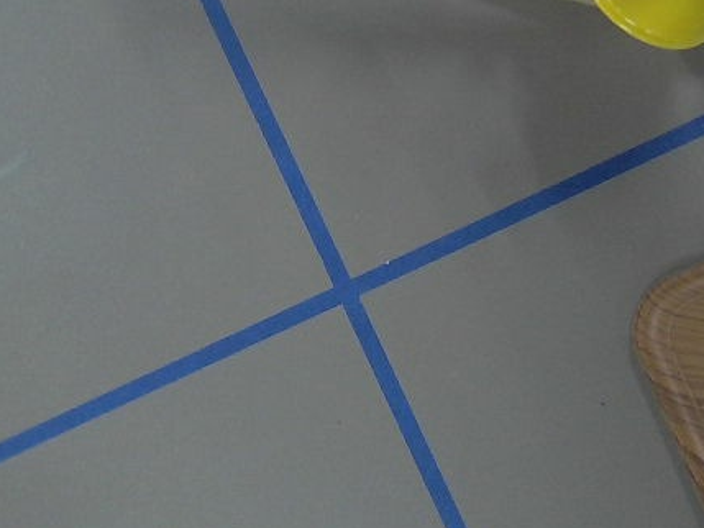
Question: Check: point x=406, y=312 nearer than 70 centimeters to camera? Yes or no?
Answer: Yes

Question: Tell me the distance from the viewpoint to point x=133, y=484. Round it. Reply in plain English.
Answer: It's roughly 42 centimeters from the lens.

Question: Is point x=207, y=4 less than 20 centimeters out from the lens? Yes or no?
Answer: No

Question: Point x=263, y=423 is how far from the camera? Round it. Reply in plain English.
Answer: It's 42 centimeters away.

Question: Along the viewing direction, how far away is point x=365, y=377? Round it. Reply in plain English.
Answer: Close to 41 centimeters.

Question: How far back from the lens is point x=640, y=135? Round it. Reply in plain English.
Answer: 40 centimeters or so.

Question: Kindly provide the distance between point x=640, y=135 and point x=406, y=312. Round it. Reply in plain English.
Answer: 16 centimeters or so.

